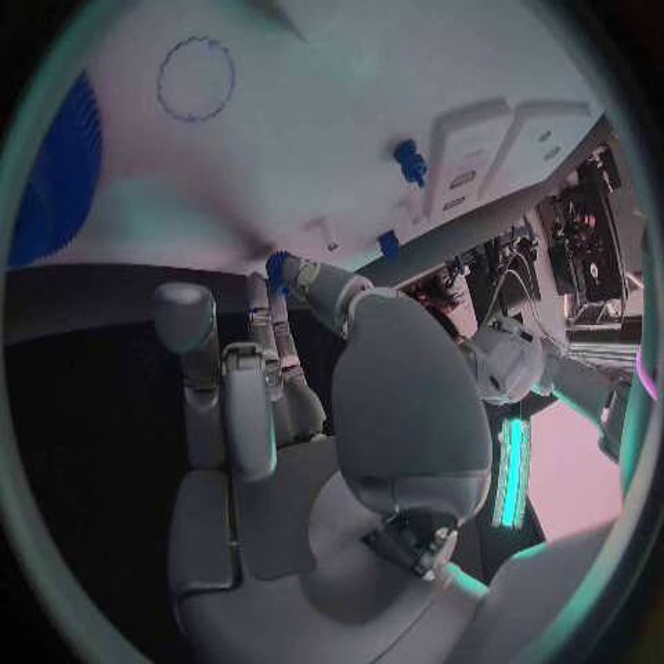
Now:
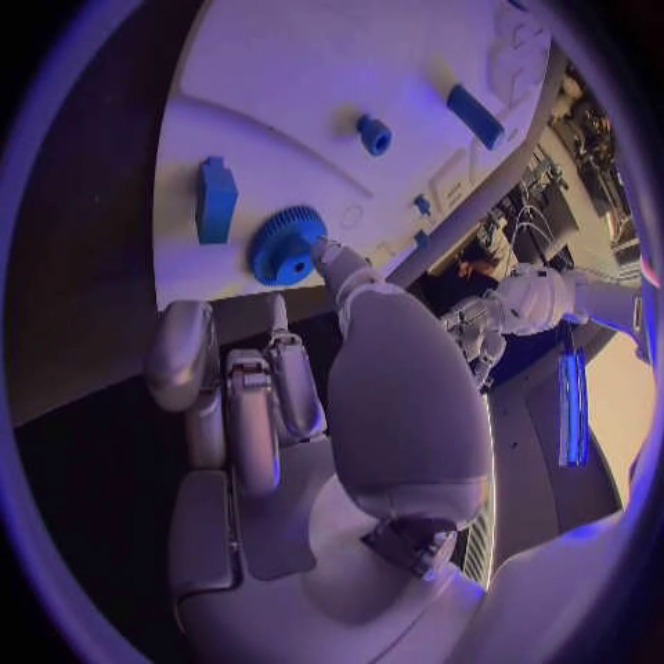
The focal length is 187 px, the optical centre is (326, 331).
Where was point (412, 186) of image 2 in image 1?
[402, 92]
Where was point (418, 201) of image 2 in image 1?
[404, 151]
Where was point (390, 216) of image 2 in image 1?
[337, 151]
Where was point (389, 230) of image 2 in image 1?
[333, 193]
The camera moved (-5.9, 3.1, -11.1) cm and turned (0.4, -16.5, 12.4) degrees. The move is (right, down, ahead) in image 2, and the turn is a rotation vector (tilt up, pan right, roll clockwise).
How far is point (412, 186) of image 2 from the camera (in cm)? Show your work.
Same point in image 1: (402, 92)
Lens distortion: too large to triangulate
Depth by eye ≈ 15.1 cm
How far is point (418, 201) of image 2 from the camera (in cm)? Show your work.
Same point in image 1: (404, 151)
Lens distortion: too large to triangulate
Depth by eye ≈ 17.7 cm
